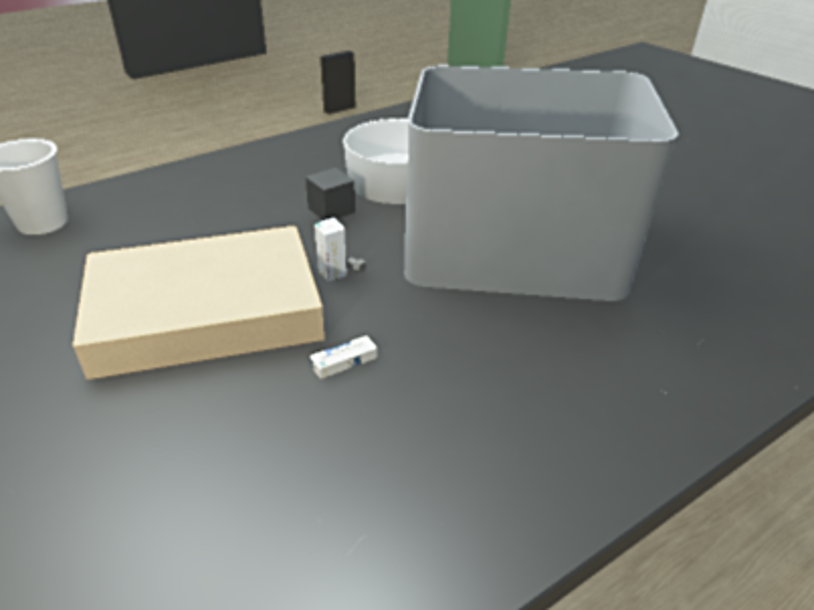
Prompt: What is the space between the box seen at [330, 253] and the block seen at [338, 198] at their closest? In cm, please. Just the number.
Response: 9.3

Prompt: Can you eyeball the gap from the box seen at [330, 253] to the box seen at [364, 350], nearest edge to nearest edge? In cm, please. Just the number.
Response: 10.9

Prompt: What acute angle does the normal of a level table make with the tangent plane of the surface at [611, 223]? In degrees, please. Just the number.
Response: 0

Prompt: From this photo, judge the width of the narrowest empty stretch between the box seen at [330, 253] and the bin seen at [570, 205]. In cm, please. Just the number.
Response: 5.9

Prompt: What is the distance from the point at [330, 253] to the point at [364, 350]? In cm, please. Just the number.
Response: 12.9

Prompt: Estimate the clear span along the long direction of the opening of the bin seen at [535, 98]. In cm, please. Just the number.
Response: 21.7

